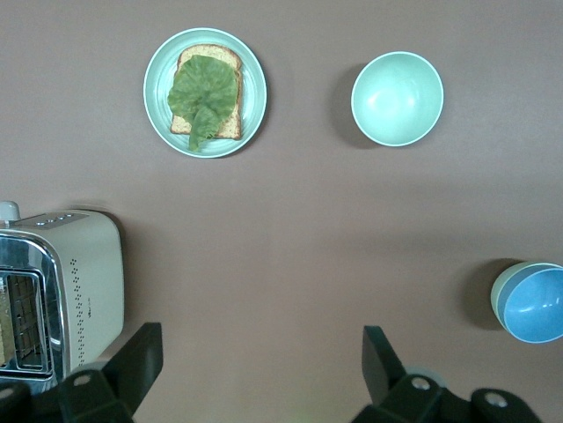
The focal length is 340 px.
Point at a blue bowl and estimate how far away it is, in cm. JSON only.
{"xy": [537, 304], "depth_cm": 58.4}
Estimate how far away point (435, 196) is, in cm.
57.9
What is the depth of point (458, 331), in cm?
62.2
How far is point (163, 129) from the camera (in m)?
0.561
